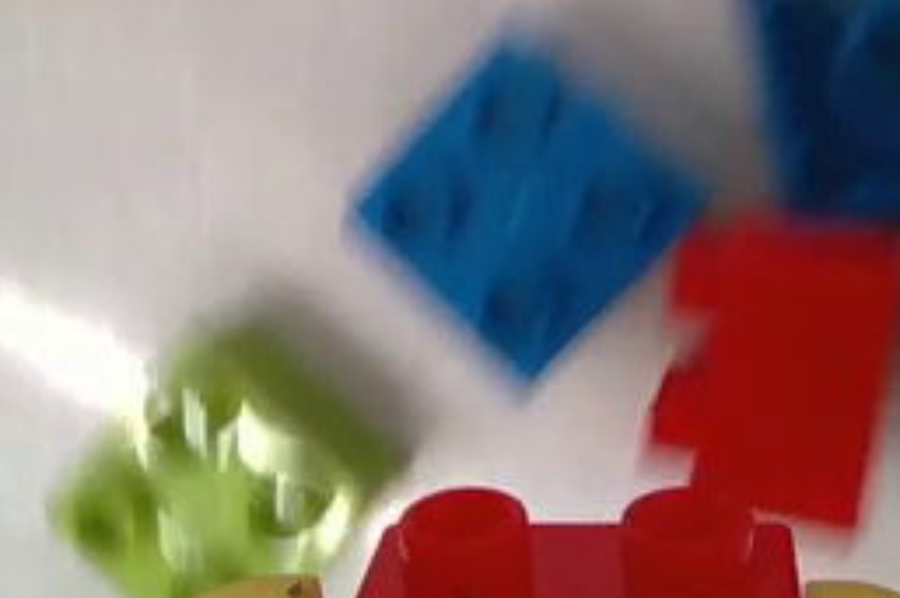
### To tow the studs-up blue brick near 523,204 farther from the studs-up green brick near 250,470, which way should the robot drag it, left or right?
right

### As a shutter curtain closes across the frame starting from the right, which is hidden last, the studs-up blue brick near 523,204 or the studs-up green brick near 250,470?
the studs-up green brick

